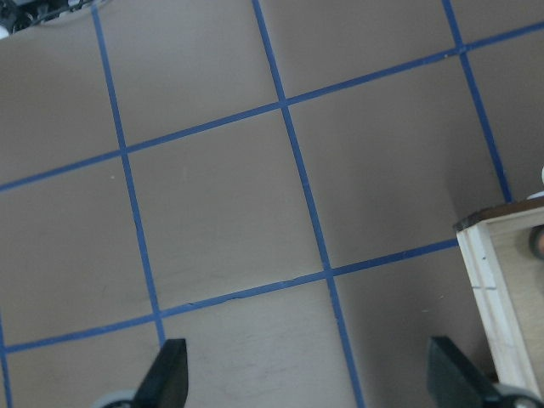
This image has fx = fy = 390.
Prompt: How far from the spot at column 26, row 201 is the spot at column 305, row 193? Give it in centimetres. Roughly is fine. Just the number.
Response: 42

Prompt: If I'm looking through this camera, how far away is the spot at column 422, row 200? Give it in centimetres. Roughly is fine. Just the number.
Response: 51

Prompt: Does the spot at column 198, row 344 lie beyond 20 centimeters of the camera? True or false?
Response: True.

